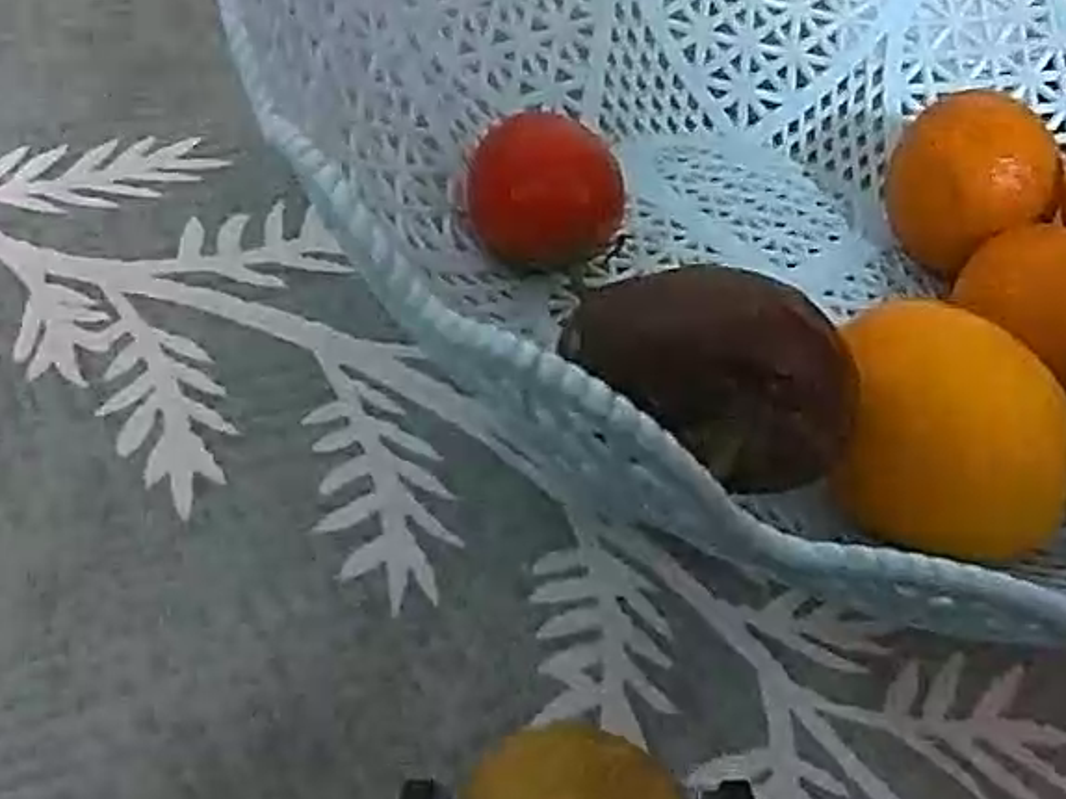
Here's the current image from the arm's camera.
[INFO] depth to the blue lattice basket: 9.6 inches
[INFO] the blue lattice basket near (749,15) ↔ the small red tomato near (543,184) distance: 3.9 inches
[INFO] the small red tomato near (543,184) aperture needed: 1.1 inches
